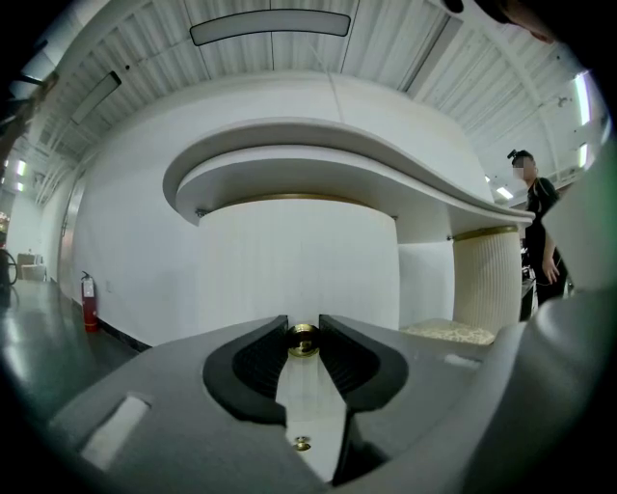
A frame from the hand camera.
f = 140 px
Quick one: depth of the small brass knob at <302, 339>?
0.103 meters
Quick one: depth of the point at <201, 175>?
0.123 meters
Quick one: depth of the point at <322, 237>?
0.133 meters
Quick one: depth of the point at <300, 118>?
0.095 meters
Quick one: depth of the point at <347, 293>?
0.131 meters
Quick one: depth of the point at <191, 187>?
0.141 meters
